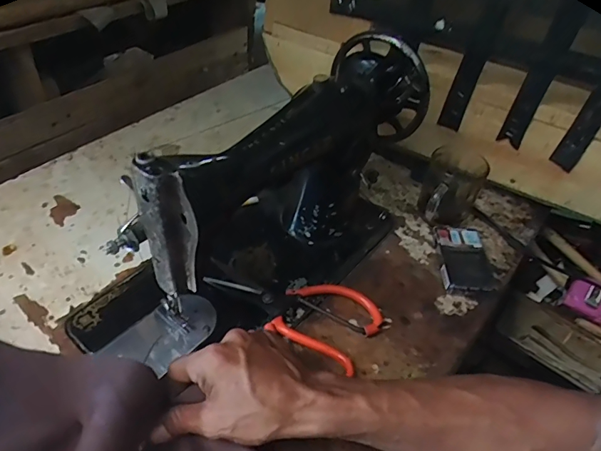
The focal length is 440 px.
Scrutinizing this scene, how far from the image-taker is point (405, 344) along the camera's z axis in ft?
1.471

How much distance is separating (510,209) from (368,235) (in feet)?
0.709

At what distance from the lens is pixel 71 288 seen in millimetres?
469

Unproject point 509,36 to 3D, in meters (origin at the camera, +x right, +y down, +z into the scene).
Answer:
(0.280, -0.253, 0.589)

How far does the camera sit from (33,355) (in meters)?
0.401

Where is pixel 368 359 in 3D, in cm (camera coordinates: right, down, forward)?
(6.8, 13.3, 43.7)

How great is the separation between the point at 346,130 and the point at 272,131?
97mm

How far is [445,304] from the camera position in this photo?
19.26 inches

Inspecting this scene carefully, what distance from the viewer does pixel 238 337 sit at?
0.361 metres

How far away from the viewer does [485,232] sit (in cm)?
58.1

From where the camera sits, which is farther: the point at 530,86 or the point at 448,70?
the point at 448,70

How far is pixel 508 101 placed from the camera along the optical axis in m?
0.548

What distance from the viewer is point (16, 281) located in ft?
1.543

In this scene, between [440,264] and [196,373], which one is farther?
[440,264]

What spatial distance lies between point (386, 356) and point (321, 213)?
0.179 meters

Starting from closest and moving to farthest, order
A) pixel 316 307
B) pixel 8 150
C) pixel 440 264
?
pixel 316 307 < pixel 440 264 < pixel 8 150

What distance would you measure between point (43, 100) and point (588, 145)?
0.780 metres

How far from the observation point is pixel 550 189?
58.4cm

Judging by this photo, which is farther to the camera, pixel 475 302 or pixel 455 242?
pixel 455 242

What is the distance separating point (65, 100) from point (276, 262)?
47.8 centimetres

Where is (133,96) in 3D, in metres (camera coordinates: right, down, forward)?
(-0.302, -0.233, 0.797)

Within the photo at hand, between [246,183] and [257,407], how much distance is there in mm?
184

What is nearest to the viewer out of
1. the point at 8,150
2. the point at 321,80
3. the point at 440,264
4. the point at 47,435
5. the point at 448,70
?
the point at 47,435
